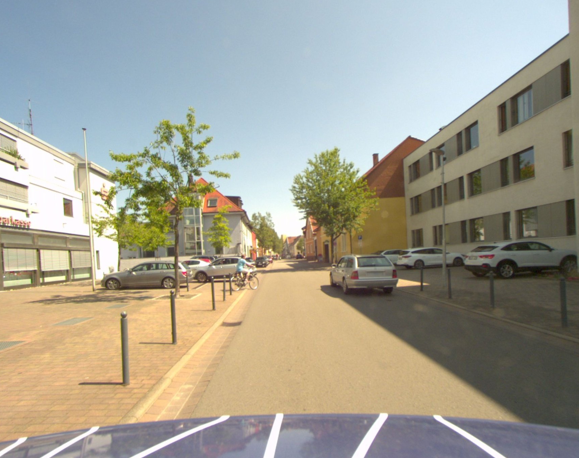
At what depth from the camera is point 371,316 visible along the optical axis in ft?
25.2

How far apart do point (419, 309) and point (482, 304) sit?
1.69 meters

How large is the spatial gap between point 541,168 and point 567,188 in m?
1.87

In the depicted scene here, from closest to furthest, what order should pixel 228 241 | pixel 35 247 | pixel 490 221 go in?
1. pixel 35 247
2. pixel 490 221
3. pixel 228 241

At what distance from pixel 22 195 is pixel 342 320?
823 inches

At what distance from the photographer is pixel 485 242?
21431mm

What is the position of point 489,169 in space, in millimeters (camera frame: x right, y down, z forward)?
(12866, -3733, 20842)

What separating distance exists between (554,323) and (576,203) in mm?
8642

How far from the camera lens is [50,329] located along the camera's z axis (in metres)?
7.35

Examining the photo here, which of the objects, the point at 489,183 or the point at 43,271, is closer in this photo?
the point at 43,271

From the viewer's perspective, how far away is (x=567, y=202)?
15505mm

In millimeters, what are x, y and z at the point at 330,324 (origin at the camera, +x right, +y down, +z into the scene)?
(944, 2234, 7010)

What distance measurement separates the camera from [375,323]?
273 inches

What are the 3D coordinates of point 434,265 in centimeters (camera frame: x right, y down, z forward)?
(986, 254, 2125)

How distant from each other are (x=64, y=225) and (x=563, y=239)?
2960cm

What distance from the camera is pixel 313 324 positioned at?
7.16 m

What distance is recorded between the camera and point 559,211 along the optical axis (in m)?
15.8

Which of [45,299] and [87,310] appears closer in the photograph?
[87,310]

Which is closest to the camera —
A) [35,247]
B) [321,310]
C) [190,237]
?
[321,310]

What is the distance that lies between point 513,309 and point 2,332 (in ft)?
41.5

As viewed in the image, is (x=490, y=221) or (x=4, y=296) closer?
(x=4, y=296)

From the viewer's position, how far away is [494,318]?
693 centimetres

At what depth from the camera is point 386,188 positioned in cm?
3341
